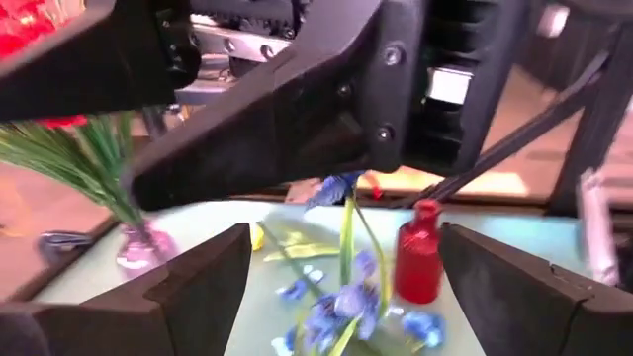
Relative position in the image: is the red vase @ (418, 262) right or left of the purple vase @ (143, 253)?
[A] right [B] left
[A]

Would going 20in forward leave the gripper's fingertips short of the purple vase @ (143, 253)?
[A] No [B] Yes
[A]

